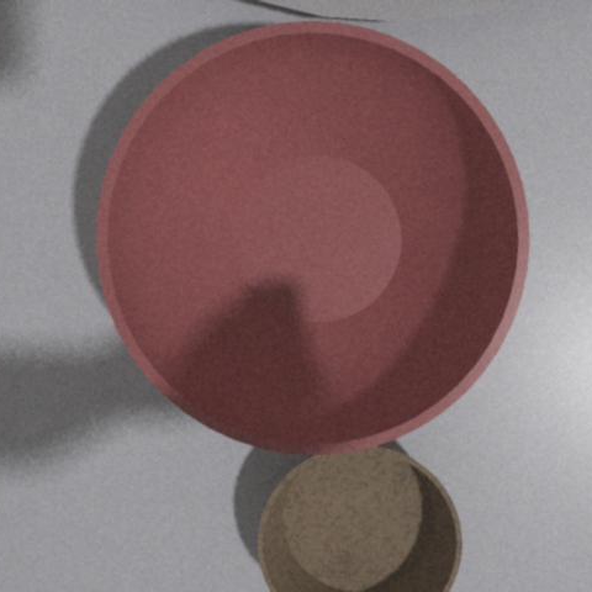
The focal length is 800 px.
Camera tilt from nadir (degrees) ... 6°
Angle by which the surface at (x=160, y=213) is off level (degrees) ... 56°
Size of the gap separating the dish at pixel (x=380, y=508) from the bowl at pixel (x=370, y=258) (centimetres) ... 1.0 centimeters
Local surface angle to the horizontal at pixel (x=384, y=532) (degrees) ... 0°
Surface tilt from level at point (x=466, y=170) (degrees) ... 58°
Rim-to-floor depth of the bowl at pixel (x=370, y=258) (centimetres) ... 3.9 centimeters
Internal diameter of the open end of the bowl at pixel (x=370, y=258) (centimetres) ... 9.8 centimeters
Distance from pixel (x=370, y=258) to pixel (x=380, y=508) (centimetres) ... 7.5 centimeters
